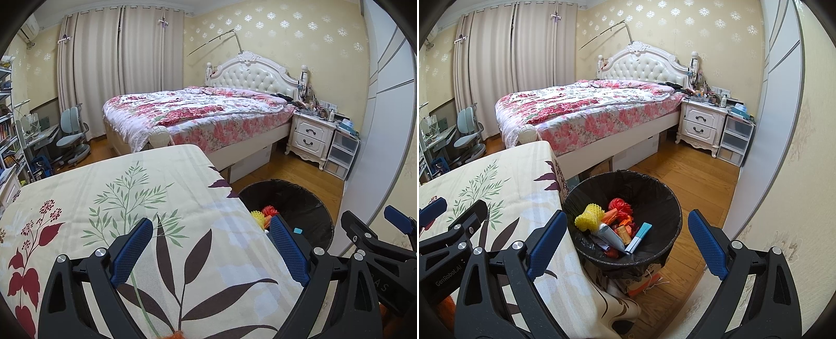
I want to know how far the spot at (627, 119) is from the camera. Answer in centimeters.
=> Its depth is about 112.2 cm.
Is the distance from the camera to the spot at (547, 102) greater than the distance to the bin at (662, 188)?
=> yep
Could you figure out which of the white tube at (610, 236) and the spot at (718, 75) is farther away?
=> I think the spot at (718, 75).
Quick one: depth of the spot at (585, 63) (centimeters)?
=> About 284.8 cm.
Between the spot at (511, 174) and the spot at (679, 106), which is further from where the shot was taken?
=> The spot at (679, 106), it's more distant.
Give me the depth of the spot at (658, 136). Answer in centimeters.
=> I'd estimate 164.8 cm.
